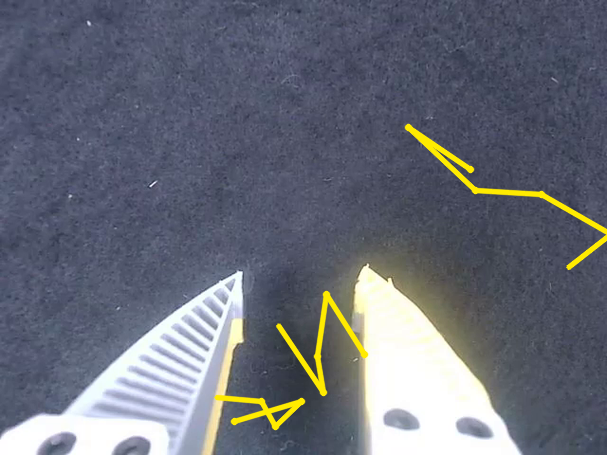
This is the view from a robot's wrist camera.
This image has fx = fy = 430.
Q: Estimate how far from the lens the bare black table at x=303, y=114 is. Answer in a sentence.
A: The camera is 15 cm from the bare black table at x=303, y=114.
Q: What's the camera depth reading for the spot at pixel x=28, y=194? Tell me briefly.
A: About 14 cm from the camera.
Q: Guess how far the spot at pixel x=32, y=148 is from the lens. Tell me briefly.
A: 14 cm from the camera.
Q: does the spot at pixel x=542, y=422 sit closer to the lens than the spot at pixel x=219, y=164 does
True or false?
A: False
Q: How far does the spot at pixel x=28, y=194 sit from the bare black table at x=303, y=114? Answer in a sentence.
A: The distance is about 9 cm.
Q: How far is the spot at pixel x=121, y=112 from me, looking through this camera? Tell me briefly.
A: 14 cm from the camera.
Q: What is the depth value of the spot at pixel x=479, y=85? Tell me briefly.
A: 17 cm.
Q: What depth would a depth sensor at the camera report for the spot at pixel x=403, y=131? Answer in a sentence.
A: Its depth is about 16 cm.
